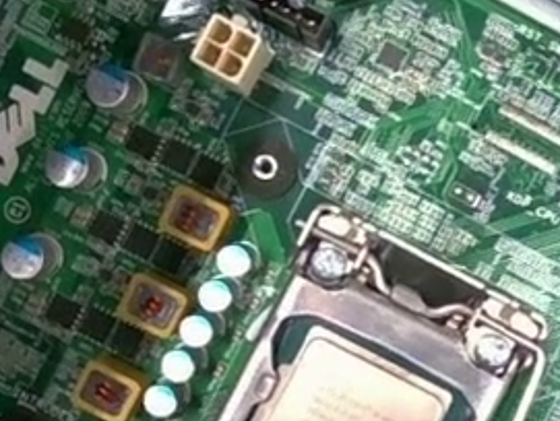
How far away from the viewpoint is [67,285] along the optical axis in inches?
6.57

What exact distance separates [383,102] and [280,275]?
0.040 meters

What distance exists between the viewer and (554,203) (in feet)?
0.511

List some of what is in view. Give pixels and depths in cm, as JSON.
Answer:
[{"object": "green board", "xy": [426, 110], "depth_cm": 16.0}]

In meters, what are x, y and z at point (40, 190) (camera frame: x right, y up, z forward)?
(-0.046, 0.004, 0.169)

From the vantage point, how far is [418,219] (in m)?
0.159

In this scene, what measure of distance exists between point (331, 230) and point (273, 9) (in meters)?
0.042

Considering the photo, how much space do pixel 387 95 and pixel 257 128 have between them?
2.6 cm

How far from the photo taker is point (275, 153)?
0.163m

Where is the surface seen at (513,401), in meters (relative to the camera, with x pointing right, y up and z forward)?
(0.046, -0.038, 0.154)

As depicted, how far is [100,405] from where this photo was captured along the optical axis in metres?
0.158

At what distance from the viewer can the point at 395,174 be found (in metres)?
0.160

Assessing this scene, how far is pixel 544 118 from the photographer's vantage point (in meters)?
0.157

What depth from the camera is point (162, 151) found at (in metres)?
0.165
